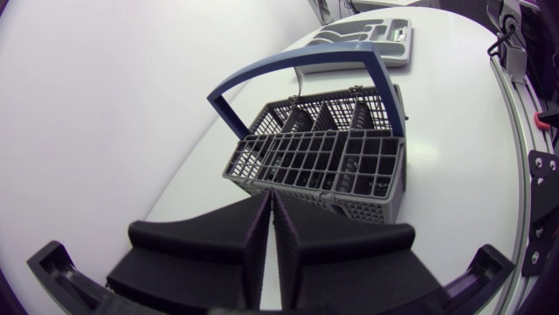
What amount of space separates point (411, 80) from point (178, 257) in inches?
18.35

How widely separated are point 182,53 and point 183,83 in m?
0.119

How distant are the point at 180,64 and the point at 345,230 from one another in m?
0.772

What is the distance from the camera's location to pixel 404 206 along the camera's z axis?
210 millimetres

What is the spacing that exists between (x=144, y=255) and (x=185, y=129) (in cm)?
72.3

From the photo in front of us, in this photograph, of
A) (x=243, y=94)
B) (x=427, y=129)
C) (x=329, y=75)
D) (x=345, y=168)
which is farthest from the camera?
(x=243, y=94)

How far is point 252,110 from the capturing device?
0.627m

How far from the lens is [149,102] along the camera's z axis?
1.935ft

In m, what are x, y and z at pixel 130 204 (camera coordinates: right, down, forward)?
(-0.503, 0.220, 0.554)

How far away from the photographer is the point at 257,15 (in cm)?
85.3

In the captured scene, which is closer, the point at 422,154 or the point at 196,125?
the point at 422,154

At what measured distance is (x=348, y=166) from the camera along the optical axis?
0.575ft

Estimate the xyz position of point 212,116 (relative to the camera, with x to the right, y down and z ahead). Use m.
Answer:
(-0.234, -0.104, 0.765)

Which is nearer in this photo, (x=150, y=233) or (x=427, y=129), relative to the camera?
(x=150, y=233)

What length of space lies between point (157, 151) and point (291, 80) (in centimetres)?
52.6

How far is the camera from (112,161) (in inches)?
20.00

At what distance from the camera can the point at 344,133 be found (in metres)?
0.194

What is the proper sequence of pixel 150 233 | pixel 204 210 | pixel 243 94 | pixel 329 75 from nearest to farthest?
1. pixel 150 233
2. pixel 204 210
3. pixel 329 75
4. pixel 243 94

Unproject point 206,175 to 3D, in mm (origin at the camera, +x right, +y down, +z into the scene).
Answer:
(-182, 92, 531)

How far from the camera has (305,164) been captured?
0.208m

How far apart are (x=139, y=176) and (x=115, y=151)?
0.123 metres

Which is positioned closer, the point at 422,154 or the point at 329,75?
the point at 422,154

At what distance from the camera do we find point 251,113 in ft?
2.030
